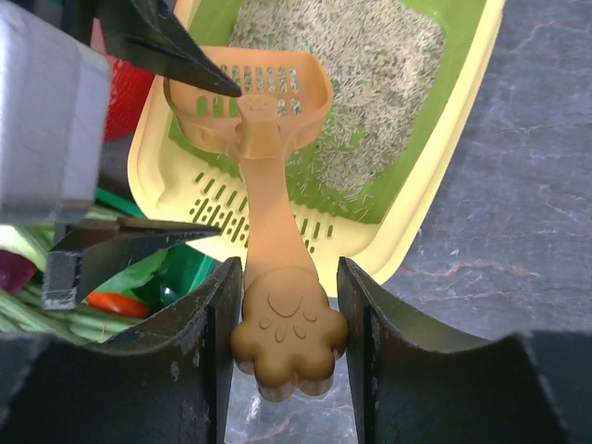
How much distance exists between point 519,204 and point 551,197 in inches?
1.52

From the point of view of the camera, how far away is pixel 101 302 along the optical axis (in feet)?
1.194

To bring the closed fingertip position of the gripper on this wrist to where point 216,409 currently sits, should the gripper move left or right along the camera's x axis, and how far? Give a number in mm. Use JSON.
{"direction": "left", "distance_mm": 19}

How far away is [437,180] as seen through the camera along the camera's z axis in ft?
1.078

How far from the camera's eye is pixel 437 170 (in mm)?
322

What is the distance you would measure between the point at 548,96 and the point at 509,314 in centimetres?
25.7

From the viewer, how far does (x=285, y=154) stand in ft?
0.591

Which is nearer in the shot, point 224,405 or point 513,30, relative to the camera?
point 224,405

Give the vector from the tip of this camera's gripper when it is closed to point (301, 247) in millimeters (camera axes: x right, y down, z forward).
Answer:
(5, -9, -9)

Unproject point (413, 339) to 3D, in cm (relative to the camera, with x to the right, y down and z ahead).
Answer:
(2.4, 2.3, 7.1)

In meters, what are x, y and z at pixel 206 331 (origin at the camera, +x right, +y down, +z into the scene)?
(-0.022, 0.027, 0.090)

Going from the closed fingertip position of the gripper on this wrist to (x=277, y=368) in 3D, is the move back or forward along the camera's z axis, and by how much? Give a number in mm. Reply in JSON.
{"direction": "back", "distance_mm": 40}

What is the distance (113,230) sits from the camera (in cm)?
16.9

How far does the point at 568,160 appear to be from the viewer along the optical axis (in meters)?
0.415

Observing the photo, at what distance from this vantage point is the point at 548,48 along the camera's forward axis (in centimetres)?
41.5

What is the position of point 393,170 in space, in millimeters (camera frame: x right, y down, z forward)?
(113, -59, 411)

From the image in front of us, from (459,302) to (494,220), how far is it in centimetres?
10.4

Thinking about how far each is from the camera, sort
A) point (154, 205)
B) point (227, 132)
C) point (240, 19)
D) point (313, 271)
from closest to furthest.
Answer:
point (313, 271) < point (227, 132) < point (154, 205) < point (240, 19)

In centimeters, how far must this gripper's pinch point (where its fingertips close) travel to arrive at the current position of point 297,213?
19.4

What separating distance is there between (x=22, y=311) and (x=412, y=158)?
409 mm

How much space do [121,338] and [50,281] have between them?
2.67 inches

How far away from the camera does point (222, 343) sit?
0.108 meters

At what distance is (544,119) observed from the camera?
1.363ft

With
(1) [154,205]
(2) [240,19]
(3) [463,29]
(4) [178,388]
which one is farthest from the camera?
(2) [240,19]

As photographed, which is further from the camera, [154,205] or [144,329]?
[154,205]

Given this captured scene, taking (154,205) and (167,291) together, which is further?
(167,291)

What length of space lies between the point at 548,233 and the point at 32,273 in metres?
0.563
